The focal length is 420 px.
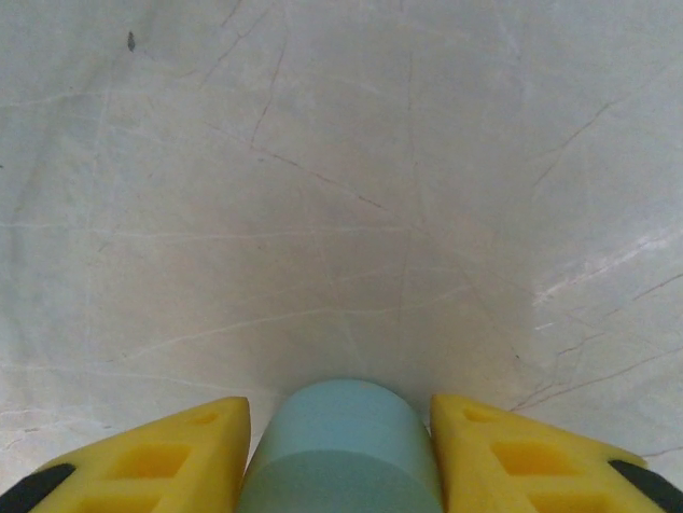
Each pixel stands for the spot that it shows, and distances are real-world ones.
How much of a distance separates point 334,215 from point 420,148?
20 mm

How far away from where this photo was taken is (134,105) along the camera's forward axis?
0.257 ft

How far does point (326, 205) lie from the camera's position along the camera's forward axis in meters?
0.081

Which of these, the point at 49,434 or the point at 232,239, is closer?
the point at 232,239

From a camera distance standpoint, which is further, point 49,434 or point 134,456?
point 49,434

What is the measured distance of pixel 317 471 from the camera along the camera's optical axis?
0.224 feet

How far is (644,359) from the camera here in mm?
86

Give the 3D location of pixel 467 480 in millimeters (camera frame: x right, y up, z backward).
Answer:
(19, -34, -64)

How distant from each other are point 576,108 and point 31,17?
9.6 cm

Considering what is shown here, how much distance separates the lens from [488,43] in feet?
0.223

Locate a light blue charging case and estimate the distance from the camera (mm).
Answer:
(342, 452), 69 mm

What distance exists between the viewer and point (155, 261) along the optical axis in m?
0.091

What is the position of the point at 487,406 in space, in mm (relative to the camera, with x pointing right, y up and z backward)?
(27, -28, -78)

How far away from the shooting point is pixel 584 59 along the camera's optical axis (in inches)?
2.65

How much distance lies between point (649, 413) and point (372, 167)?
7.9cm

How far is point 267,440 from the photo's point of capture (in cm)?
7.8

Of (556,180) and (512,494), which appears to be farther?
(556,180)

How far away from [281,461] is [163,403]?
0.051 meters
